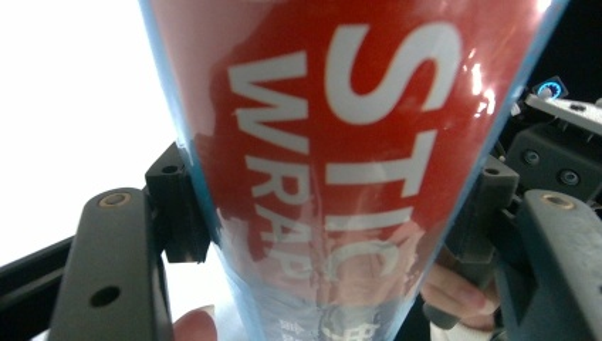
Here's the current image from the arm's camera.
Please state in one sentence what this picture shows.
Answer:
The picture shows a red package with large white lettering, including the word "WRAP", positioned between the dark fingers of a gripper.
what is distance between the cling-wrap roll at x=355, y=142 and the spot at pixel x=382, y=192
Tell me briefly.
Answer:
Just about 0.013 m.
What's the depth to the cling-wrap roll at x=355, y=142? Tell me briefly.
Answer:
Close to 0.054 m.
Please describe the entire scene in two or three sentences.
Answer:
A glossy red package with white lettering and pale blue edges occupies the centre of the view, between two dark gripper fingers. The background is bright white on the left and dark on the right, where some equipment with a small blue light is visible. Parts of a person's hand can be seen near the bottom of the view.
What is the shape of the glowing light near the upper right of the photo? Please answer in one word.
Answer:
Circular
Please report the distance between the lens and the spot at pixel x=88, y=242. Tell me briefly.
Answer:
It's roughly 0.063 m from the lens.
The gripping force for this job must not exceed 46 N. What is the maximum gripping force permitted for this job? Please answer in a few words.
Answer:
46 N
